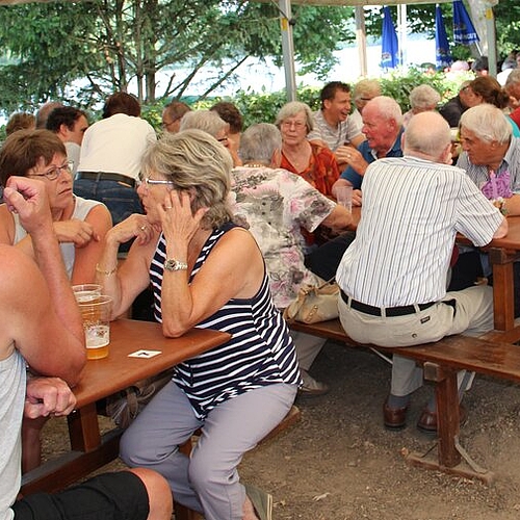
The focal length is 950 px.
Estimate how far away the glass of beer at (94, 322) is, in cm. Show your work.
Edge pixels: (89, 284), (104, 358)
Physical size: about 19.5 cm
Size in the image = sqrt((104 - 89)^2 + (358 - 284)^2) = 76 px
Distance from the camera = focal length * physical size / size in the image = 950 * 19.5 / 76 = 243.8 cm
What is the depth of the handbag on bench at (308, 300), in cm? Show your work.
Edge pixels: (283, 311), (338, 311)
Physical size: about 22.3 cm
Size in the image = 338 - 283 = 55 px
Distance from the camera = focal length * physical size / size in the image = 950 * 22.3 / 55 = 385.2 cm
